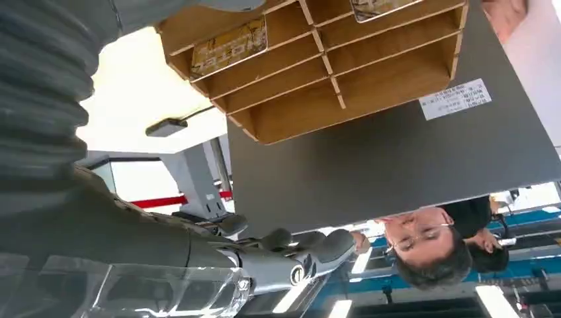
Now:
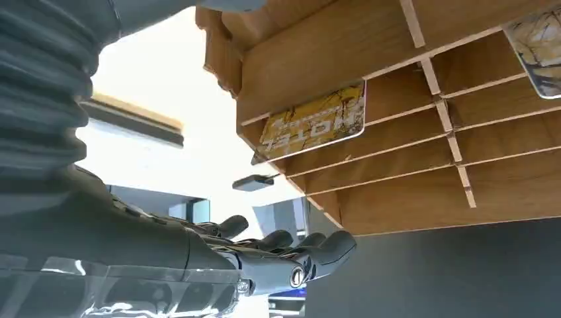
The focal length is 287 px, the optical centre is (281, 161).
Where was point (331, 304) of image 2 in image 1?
[255, 206]
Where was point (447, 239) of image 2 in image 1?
[333, 140]
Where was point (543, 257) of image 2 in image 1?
[387, 139]
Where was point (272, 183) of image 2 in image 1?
[185, 125]
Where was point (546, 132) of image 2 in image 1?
[377, 50]
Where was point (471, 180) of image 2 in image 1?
[340, 88]
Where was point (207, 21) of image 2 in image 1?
out of view
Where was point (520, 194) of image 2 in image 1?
[370, 96]
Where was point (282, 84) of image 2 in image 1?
[201, 19]
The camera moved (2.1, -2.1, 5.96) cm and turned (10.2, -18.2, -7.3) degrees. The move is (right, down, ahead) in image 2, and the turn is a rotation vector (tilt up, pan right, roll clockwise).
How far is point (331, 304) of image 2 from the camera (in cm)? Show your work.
Same point in image 1: (255, 206)
Lens distortion: small
With the camera's turn undone = (255, 206) rotated by (-10.2, 18.2, 7.3) degrees = (339, 264)
Disparity in y = 264 - 304 = -40 px
Pixels from centre = 264 - 161 = 103 px
Depth = (focal length * move down - pixels from centre * move ahead) / disparity = (287 * (-2.1) - 103 * 5.96) / (-40) = (-602.7 - 613.88) / (-40) = -1216.58 / (-40) = 30.4 cm
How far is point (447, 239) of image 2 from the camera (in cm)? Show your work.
Same point in image 1: (333, 140)
Lens distortion: small
With the camera's turn undone = (333, 140) rotated by (-10.2, 18.2, 7.3) degrees = (436, 206)
Disparity in y = 206 - 239 = -33 px
Pixels from centre = 206 - 161 = 45 px
Depth = (focal length * move down - pixels from centre * move ahead) / disparity = (287 * (-2.1) - 45 * 5.96) / (-33) = (-602.7 - 268.2) / (-33) = -870.9 / (-33) = 26.4 cm
